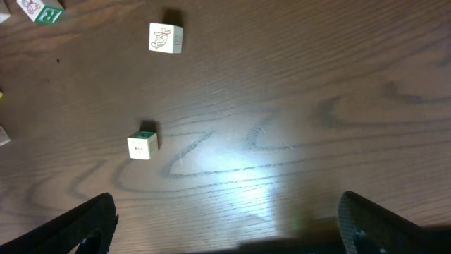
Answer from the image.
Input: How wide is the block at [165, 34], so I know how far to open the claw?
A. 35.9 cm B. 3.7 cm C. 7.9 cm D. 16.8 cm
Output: B
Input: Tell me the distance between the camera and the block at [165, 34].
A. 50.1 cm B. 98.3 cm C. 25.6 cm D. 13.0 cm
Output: C
